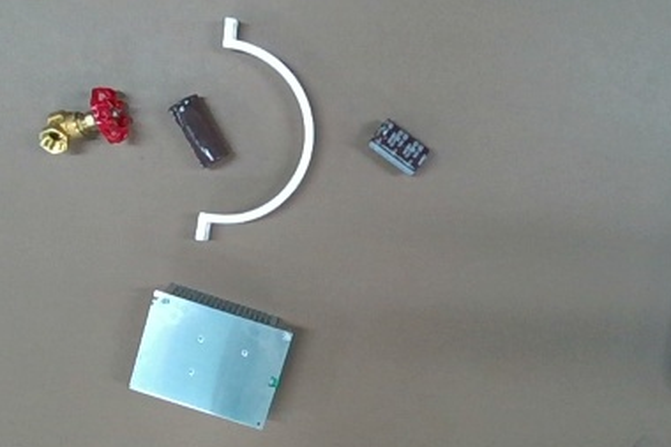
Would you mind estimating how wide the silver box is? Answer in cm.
13.0

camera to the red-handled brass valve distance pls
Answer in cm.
58.9

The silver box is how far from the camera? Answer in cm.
62.3

